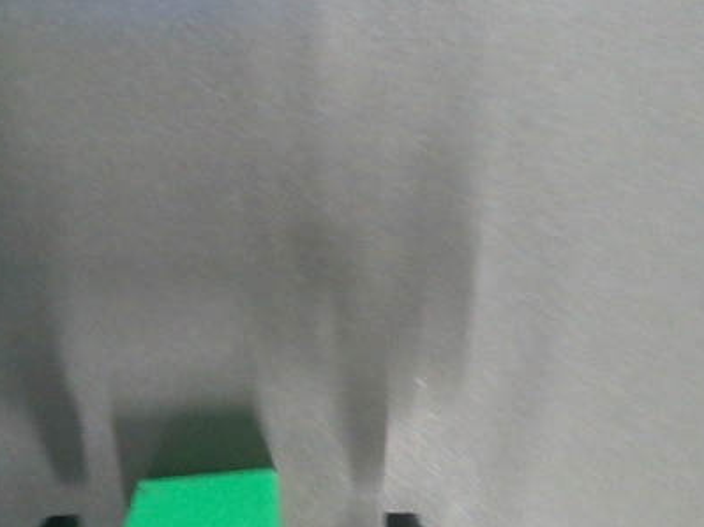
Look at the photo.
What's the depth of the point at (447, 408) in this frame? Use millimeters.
162

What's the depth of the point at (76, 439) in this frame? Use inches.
6.1

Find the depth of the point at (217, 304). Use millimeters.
152

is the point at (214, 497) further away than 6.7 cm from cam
yes

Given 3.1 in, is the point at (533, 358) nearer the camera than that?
no

